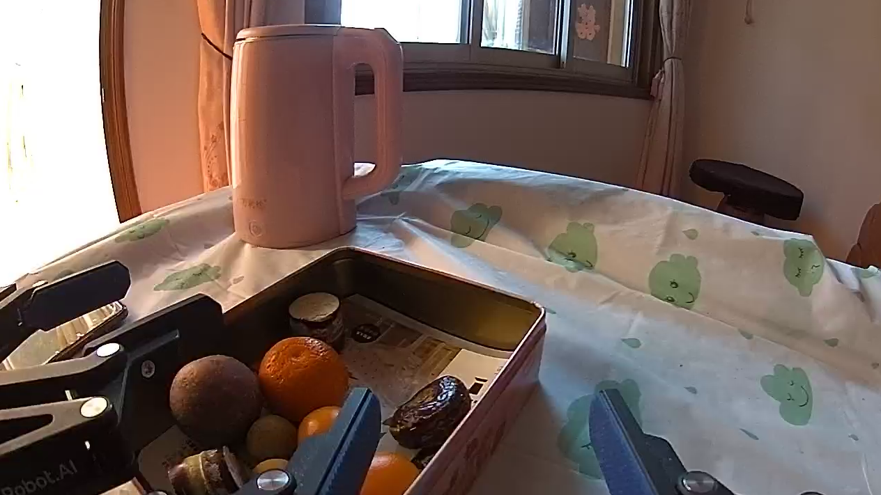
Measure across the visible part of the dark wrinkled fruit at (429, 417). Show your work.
Real size ≈ 4.0 cm
Opposite edges: (399, 443), (466, 387)
Apparent size = √((466 - 399)² + (443 - 387)²) = 87 px
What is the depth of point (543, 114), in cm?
158.9
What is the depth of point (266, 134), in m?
0.338
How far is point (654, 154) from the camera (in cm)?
210.6
